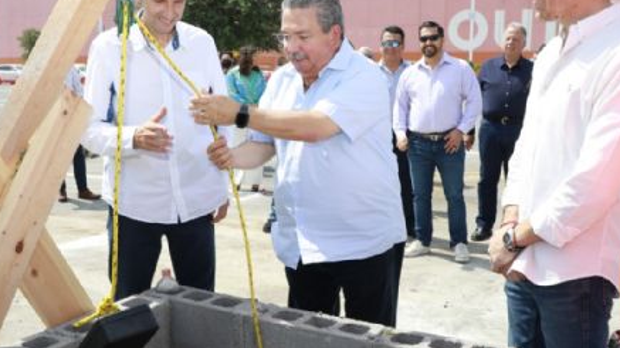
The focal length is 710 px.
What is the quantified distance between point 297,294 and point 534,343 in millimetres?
1085

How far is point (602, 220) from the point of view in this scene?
229 cm

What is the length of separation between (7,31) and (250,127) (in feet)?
168

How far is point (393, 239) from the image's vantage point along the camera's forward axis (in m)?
3.10

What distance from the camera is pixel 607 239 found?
7.49ft

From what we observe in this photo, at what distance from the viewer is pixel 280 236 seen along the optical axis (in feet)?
10.2

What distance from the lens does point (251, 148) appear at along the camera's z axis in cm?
330

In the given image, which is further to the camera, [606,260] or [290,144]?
[290,144]

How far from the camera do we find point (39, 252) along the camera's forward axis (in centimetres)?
254

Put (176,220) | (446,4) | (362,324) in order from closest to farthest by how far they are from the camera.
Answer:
1. (362,324)
2. (176,220)
3. (446,4)

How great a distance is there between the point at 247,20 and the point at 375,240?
1096 inches

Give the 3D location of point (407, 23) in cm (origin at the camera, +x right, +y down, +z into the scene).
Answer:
(490, -752, 3632)

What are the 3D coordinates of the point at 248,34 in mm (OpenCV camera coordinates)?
(-2553, -5787, 30072)

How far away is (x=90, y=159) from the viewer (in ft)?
43.3

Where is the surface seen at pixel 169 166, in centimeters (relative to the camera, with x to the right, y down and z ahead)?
(-64, -3, 325)

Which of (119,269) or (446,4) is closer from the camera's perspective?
(119,269)

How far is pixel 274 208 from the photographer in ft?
10.4

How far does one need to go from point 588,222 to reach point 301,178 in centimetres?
120

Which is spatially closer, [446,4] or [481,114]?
[481,114]

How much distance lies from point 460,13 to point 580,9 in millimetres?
34406

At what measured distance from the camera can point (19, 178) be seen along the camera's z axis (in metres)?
2.34

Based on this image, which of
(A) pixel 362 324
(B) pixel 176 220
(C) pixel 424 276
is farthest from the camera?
(C) pixel 424 276

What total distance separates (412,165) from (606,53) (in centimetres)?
446
